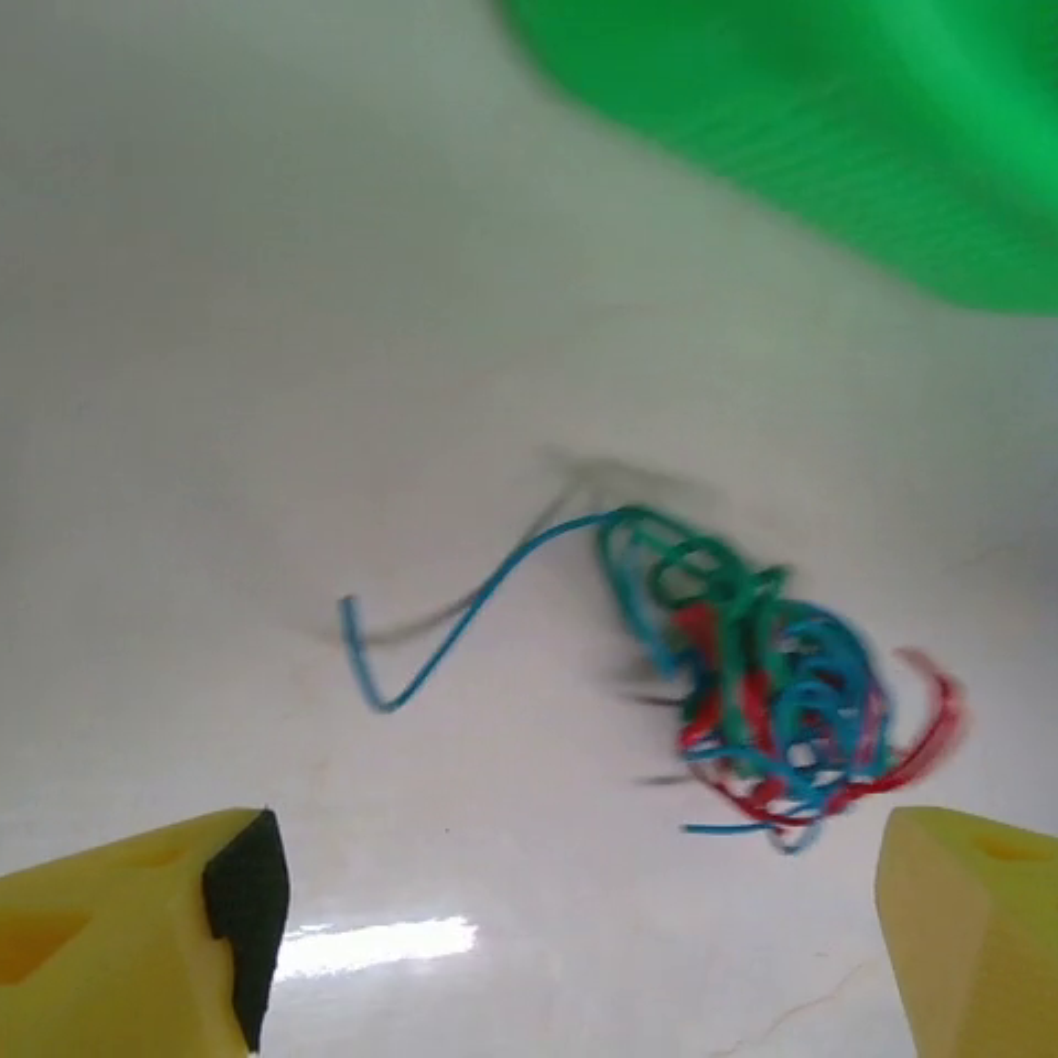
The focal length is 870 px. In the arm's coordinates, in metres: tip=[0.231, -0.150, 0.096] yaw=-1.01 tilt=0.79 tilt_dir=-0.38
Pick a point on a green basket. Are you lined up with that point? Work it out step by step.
Green basket: pixel (1032, 155)
Spot straight below the gripper: (299, 719)
Gap right in the picture: about 0.062 m
Gap up in the picture: about 0.082 m
Picture right, in the arm's axes = (cos(yaw), sin(yaw)) = (cos(-1.01), sin(-1.01)) = (0.532, -0.847)
Picture up, in the arm's axes = (-sin(yaw), cos(yaw)) = (0.847, 0.532)
Move = gap right * picture right + gap up * picture up = 0.062 * (0.532, -0.847) + 0.082 * (0.847, 0.532) = (0.102, -0.009) m
Target = tip + move = (0.231, -0.150) + (0.102, -0.009) = (0.333, -0.159) m
Distance to move = sqrt(0.102^2 + (-0.009)^2) = 0.102 m
Lined up (within 0.02 m)? 0.102 >= 0.02, so no
